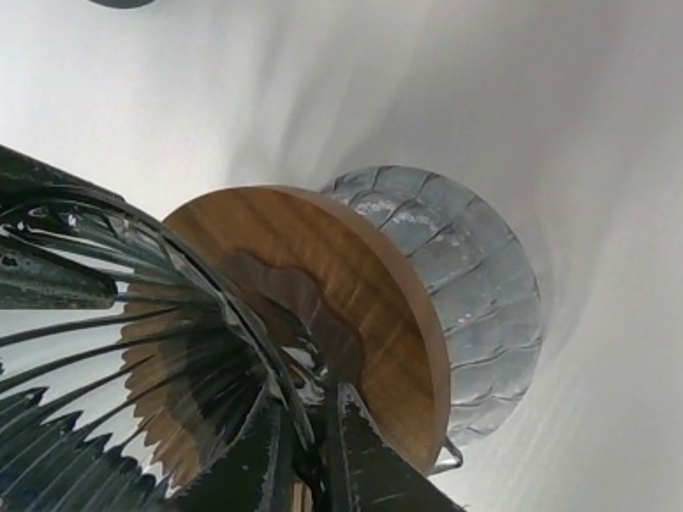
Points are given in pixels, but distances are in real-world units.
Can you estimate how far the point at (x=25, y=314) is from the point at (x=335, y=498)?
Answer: Close to 12.1 centimetres.
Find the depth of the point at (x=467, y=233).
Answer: 24.1 centimetres, roughly.
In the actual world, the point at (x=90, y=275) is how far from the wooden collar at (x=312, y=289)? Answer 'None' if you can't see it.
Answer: I get 5.2 centimetres.
